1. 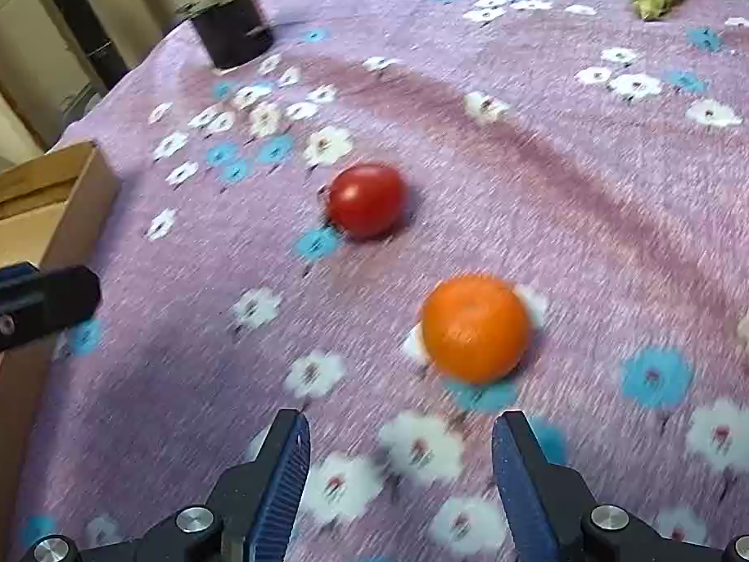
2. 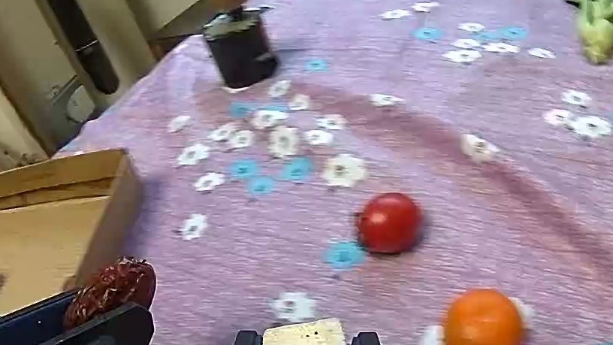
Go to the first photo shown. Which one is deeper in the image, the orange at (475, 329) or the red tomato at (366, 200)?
the red tomato

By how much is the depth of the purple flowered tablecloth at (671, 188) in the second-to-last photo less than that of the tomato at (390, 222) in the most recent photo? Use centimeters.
3.7 cm

